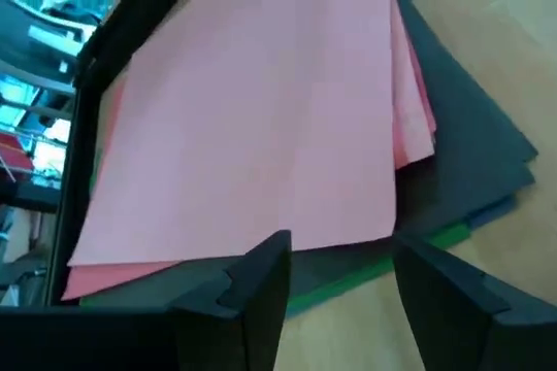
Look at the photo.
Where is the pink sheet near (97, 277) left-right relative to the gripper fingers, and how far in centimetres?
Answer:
It comes to 18.1 centimeters left.
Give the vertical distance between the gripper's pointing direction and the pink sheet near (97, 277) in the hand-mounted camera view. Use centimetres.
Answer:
About 9.9 centimeters down.
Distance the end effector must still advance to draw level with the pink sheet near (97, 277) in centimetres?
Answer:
12.3 centimeters or so.
